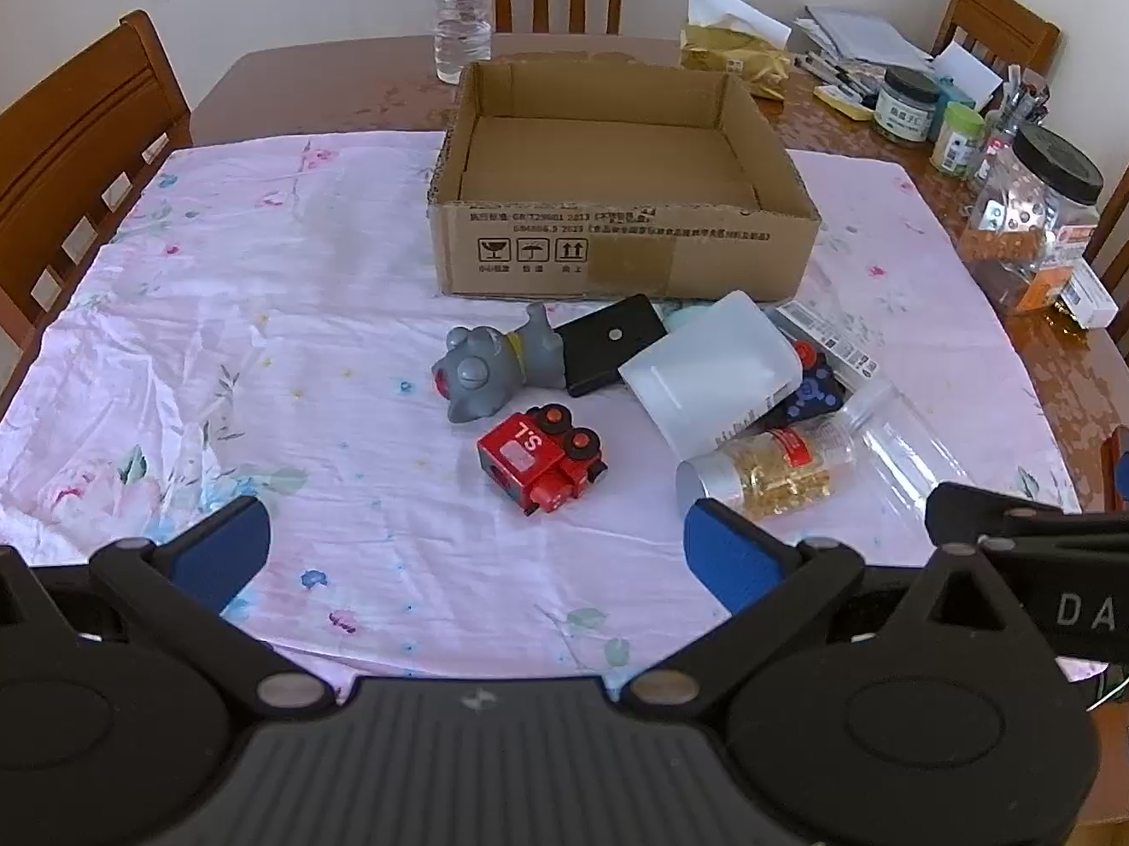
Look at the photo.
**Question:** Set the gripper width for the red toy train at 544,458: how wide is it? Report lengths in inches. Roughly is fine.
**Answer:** Approx. 2 inches

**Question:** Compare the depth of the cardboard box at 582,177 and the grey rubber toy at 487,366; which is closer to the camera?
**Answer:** The grey rubber toy

